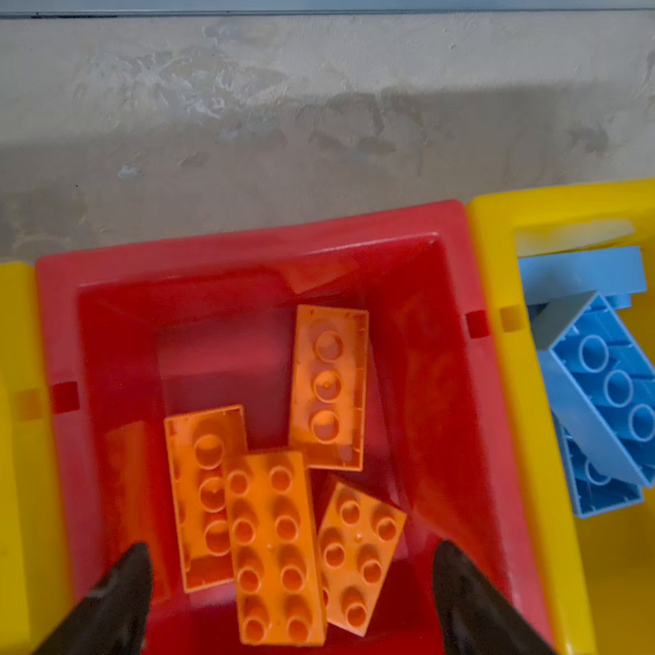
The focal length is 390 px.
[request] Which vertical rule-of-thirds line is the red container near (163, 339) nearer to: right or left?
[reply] left
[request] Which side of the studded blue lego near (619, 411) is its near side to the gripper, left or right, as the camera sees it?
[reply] left
